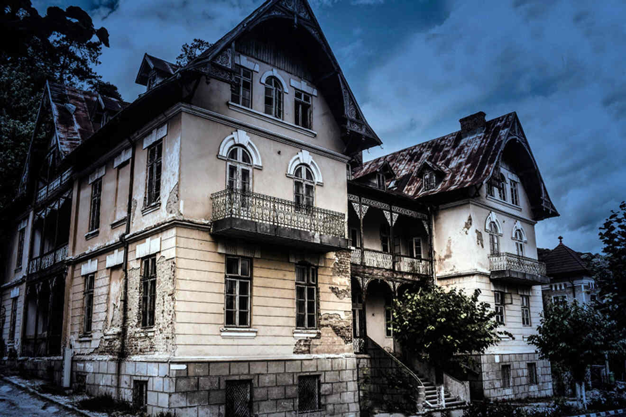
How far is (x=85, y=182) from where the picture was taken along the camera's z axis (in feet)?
69.4

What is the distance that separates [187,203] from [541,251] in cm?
3431

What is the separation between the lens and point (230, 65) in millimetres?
16375

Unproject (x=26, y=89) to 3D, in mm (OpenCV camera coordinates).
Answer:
(-16399, -6807, 31406)

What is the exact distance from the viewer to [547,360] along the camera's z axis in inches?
1096

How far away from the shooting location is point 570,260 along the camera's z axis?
1336 inches

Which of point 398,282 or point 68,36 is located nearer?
point 68,36

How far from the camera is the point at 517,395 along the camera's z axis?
25.5m

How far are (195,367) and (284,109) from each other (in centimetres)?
891

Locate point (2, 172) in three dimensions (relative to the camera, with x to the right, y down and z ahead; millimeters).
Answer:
(-16838, -1942, 29734)

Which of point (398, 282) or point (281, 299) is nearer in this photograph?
point (281, 299)

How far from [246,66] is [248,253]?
612 centimetres

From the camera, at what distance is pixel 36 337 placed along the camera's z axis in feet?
75.4

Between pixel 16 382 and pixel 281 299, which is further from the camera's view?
pixel 16 382

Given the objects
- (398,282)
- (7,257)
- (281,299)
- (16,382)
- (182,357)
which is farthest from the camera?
(7,257)

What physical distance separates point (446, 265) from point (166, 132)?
609 inches

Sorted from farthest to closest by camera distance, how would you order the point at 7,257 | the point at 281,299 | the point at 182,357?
the point at 7,257 > the point at 281,299 > the point at 182,357

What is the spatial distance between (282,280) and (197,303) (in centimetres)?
317

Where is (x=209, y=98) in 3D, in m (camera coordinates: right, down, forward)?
(-3.06, -3.28, 16.28)

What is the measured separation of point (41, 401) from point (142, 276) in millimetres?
4996

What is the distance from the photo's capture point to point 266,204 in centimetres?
1636

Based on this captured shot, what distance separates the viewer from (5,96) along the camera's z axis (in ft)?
98.1

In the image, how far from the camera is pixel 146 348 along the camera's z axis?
598 inches
